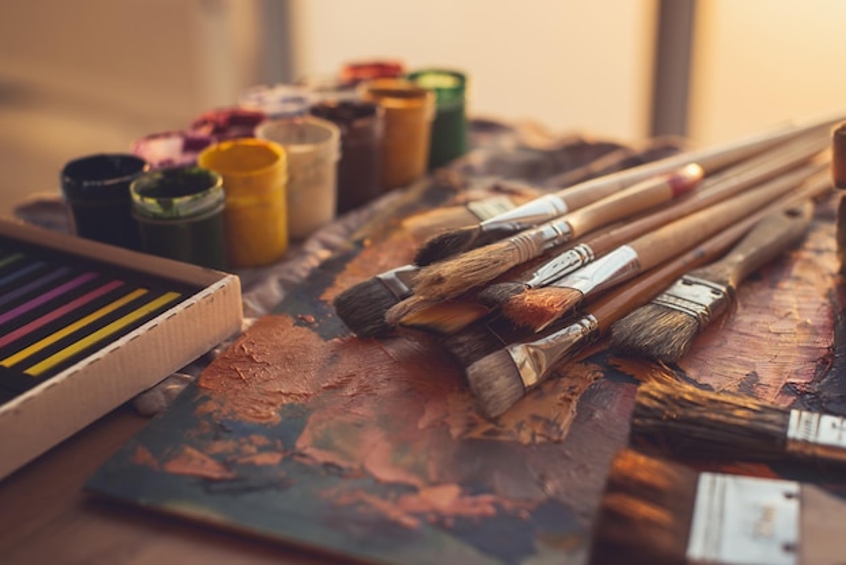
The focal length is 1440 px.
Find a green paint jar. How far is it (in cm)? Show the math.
Location: (181, 215)
Endpoints: (149, 173), (225, 268)
Apparent span = sqrt((225 - 149)^2 + (268 - 173)^2) = 122 px
Physical span: about 4.4 cm
Depth = focal length * physical span / apparent span = 1440 * 4.4 / 122 = 51.9 cm
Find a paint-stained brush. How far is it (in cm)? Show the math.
Location: (599, 318)
Endpoints: (475, 394), (807, 202)
Apparent span = sqrt((807 - 475)^2 + (394 - 202)^2) = 384 px
Physical span: about 12.5 cm
Depth = focal length * physical span / apparent span = 1440 * 12.5 / 384 = 46.9 cm
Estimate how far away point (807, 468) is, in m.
0.434
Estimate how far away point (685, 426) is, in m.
0.436
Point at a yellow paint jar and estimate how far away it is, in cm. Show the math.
Location: (252, 198)
Endpoints: (242, 138), (262, 264)
Apparent span = sqrt((262 - 242)^2 + (264 - 138)^2) = 128 px
Physical span: about 4.9 cm
Depth = focal length * physical span / apparent span = 1440 * 4.9 / 128 = 55.1 cm
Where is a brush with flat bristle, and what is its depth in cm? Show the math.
Location: (607, 187)
Endpoints: (416, 256), (838, 114)
Apparent span = sqrt((838 - 416)^2 + (256 - 114)^2) = 445 px
Physical span: about 16.5 cm
Depth = focal length * physical span / apparent span = 1440 * 16.5 / 445 = 53.4 cm
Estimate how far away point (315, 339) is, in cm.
49.9
